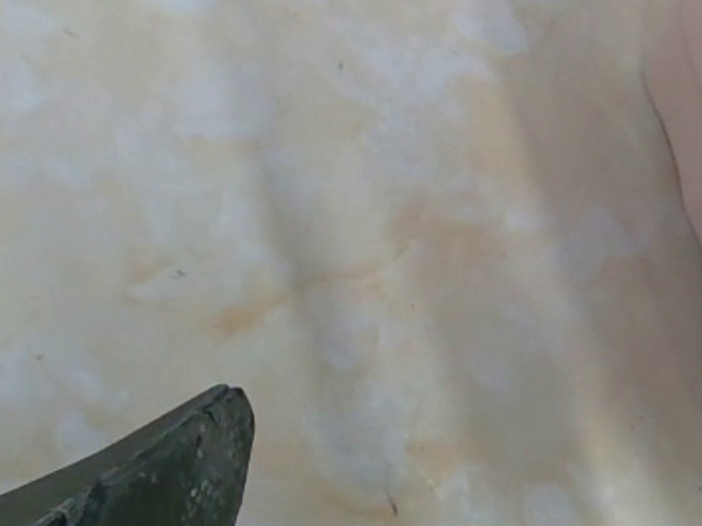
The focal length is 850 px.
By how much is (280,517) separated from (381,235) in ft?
0.241

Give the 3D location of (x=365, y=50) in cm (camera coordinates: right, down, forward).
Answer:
(0.5, -5.6, 22.9)

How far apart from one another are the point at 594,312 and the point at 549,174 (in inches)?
1.54

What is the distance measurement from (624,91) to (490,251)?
61 mm

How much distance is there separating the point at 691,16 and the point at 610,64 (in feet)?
0.112

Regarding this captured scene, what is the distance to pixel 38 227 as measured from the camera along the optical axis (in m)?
0.217

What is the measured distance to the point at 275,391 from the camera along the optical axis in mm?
212

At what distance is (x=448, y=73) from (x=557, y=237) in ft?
0.172

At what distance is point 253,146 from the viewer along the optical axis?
22.3 centimetres

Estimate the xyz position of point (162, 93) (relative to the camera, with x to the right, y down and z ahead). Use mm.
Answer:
(-45, -42, 224)

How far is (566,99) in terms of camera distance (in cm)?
23.0

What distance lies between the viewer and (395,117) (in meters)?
0.226

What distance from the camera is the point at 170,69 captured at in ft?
0.738

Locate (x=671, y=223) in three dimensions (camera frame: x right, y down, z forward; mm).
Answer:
(88, -11, 225)

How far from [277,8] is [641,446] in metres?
0.149

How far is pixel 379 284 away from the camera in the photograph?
0.218 m

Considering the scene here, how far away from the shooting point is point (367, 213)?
0.221 meters

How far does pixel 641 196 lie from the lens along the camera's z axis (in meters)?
0.226
